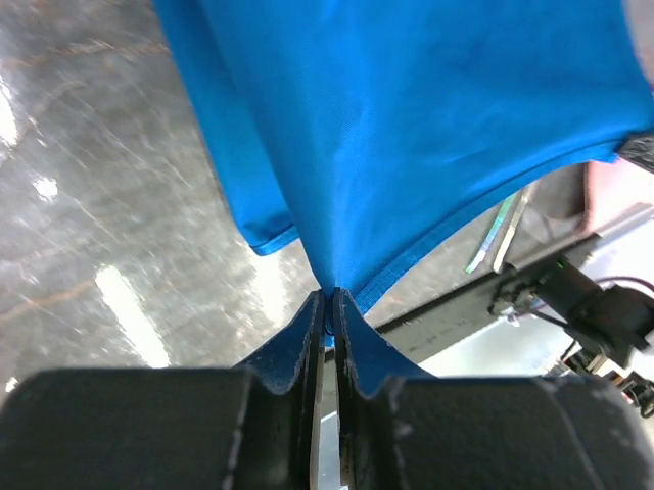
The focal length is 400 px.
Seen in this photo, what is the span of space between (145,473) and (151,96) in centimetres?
18.1

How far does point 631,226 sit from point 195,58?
718 mm

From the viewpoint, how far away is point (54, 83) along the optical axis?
155 millimetres

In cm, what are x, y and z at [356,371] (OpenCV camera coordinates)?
(0.4, 2.4, 7.7)

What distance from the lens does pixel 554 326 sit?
2.609 ft

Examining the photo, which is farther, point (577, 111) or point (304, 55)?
point (577, 111)

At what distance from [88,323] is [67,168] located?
0.101m

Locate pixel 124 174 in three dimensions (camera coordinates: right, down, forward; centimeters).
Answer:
(-10.0, -3.5, 19.0)

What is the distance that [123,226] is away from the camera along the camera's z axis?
20.7 centimetres

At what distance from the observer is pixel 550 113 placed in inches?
8.50

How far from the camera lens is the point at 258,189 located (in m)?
0.224

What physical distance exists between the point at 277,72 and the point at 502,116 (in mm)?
124

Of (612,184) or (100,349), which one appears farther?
(612,184)

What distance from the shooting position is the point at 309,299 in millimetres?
132

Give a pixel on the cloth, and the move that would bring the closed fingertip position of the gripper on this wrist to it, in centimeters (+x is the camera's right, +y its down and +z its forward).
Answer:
[409,123], offset (4.3, -8.5, 6.5)

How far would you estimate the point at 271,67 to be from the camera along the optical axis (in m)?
0.172

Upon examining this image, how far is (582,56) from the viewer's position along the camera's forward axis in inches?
8.39

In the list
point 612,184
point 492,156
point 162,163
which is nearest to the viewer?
point 162,163
